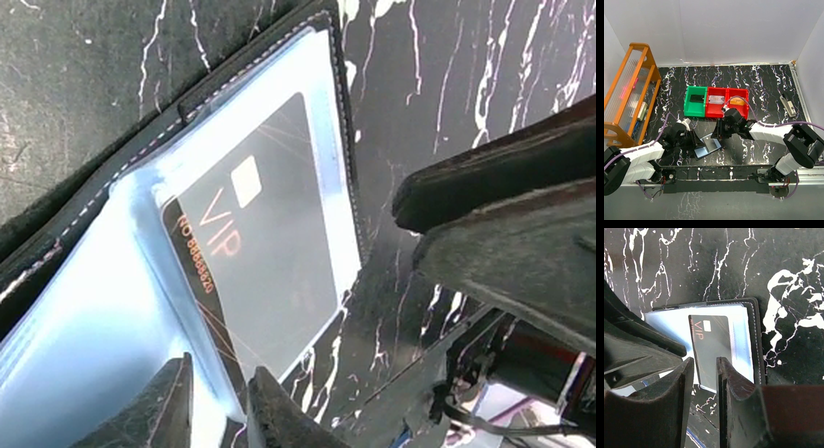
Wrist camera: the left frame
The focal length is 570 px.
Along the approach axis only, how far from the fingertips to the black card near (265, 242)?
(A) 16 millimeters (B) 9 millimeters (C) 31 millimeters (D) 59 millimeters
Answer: C
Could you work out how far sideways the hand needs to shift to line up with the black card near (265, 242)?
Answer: Right: 12 millimeters
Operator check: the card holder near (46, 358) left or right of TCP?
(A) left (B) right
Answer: A
